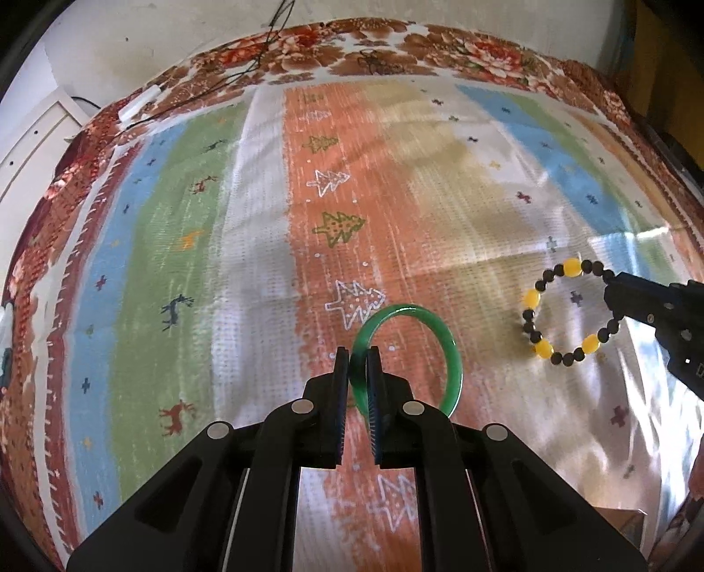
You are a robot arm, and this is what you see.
[request] Camera distance of the spot at (500,196)?
[a] 231mm
[b] 389mm
[reply] a
[request] Is the spot at (527,356) more than 100mm from where the picture was taken?
[a] Yes
[b] No
[reply] a
[request] Where along the depth axis is the spot at (560,347), counting from the camera?
[a] 78mm
[b] 342mm
[c] 163mm
[reply] c
